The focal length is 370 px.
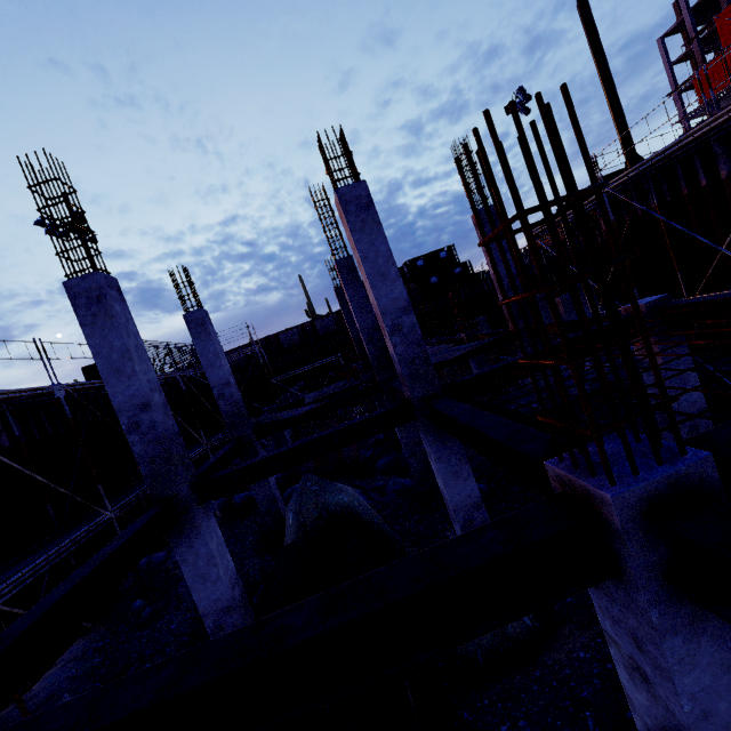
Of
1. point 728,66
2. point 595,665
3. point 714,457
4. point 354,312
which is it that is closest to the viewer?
point 714,457

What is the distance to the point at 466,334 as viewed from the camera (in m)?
17.2

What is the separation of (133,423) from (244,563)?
253 inches

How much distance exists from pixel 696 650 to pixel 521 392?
17025 mm

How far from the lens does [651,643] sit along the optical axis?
203 centimetres

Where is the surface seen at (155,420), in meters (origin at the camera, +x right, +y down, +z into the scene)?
(-3.72, 0.98, 6.49)

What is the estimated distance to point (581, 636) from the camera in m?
5.84

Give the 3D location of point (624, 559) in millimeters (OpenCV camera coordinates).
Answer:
(1405, 1052, 1985)

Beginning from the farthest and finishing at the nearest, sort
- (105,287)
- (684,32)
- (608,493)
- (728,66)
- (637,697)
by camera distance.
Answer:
(684,32)
(728,66)
(105,287)
(637,697)
(608,493)

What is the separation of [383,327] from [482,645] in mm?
5829

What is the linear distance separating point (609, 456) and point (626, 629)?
1064 mm

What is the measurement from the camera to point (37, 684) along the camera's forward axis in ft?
26.1

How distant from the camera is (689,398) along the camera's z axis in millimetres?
7367

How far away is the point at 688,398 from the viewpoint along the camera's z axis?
7367 mm

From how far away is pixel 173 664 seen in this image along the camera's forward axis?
6.87ft

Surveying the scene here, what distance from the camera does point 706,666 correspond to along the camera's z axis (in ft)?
6.46

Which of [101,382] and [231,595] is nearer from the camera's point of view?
[231,595]

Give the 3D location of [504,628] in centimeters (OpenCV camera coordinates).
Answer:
(240, 455, 632)

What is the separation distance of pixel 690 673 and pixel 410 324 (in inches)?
217

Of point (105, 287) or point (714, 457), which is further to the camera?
point (105, 287)

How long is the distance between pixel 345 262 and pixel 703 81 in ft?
214

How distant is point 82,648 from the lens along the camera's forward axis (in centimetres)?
878

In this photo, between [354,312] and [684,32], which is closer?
[354,312]
